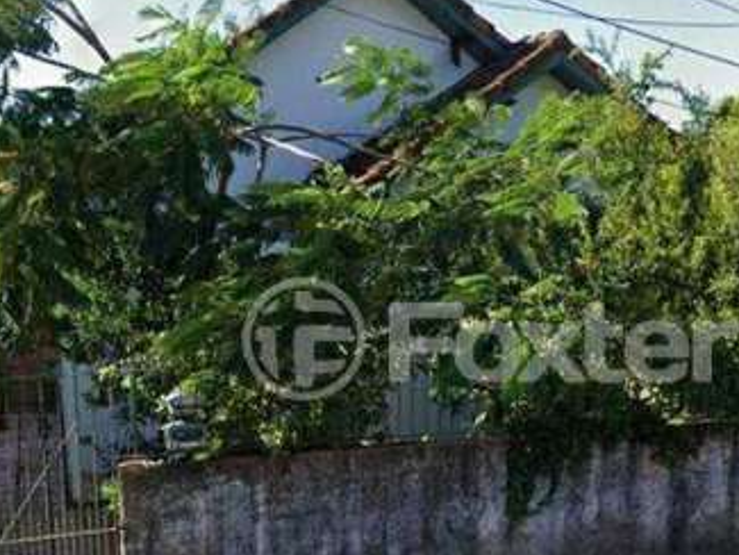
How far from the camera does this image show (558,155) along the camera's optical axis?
6.73 m

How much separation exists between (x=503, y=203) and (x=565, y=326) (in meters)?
1.21

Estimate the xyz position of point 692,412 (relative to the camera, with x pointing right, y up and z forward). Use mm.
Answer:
(2650, -1107, 7245)

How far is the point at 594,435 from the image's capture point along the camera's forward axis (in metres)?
7.14

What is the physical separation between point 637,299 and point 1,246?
459 centimetres

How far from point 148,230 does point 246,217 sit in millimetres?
632

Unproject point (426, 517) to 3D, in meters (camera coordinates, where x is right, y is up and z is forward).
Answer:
(0.44, -1.84, 6.96)

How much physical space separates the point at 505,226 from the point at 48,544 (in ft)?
13.3

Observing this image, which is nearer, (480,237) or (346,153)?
(480,237)

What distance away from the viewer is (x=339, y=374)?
265 inches

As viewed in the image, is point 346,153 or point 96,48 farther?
point 346,153

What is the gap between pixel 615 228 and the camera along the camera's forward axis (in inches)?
298

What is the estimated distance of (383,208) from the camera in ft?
21.1

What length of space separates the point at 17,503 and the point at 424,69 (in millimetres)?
7268

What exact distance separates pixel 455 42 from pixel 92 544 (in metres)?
8.55

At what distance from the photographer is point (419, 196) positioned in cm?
656

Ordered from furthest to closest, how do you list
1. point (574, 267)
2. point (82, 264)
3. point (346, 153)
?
point (346, 153) > point (574, 267) > point (82, 264)

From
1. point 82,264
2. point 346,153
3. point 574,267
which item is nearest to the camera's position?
point 82,264

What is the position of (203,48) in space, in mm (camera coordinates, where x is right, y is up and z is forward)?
(-1049, 1470, 6271)

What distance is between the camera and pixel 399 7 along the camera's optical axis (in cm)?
1260

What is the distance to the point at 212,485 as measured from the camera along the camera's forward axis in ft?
21.4

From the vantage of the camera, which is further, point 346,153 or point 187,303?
point 346,153

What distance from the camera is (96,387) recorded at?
291 inches
